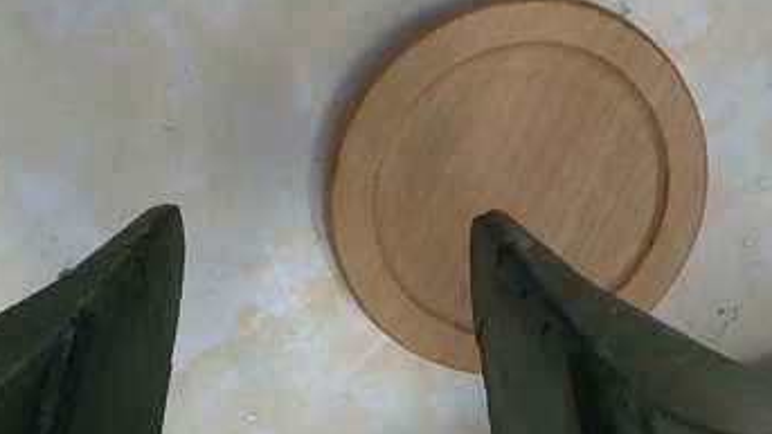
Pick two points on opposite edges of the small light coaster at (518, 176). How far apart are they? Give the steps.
Actual size ≈ 8.9 cm
Edge pixels: (329, 239), (697, 106)
Apparent size = sqrt((697 - 329)^2 + (239 - 106)^2) = 391 px
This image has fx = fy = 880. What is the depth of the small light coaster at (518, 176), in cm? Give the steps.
Distance from the camera = focal length * actual size / apparent size = 880 * 8.9 / 391 = 20.0 cm
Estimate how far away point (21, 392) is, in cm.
7.6
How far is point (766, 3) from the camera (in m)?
0.20
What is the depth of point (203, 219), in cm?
19.8
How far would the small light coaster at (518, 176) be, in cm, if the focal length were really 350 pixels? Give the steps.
Distance from the camera = focal length * actual size / apparent size = 350 * 8.9 / 391 = 8.0 cm
